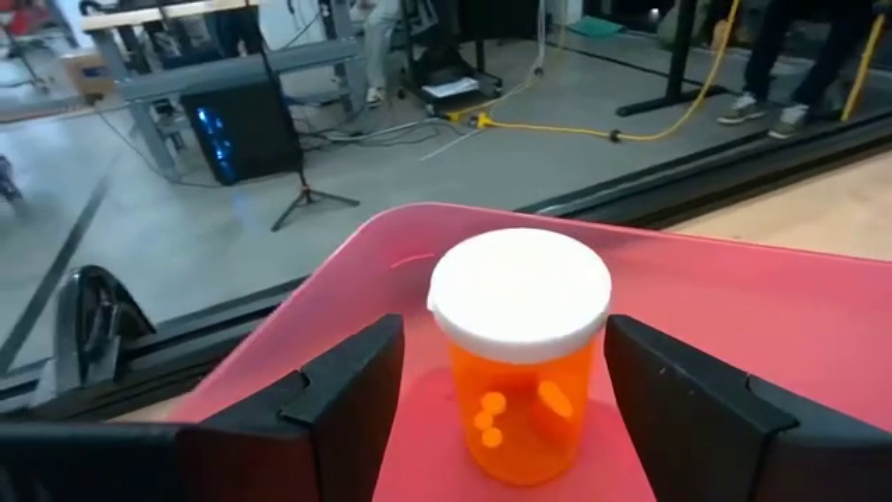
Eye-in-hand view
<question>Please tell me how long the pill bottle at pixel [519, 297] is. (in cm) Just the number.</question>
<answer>7.2</answer>
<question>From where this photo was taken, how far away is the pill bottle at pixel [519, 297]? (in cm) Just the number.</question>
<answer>10.4</answer>
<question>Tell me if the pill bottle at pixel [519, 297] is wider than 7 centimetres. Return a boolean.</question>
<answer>false</answer>
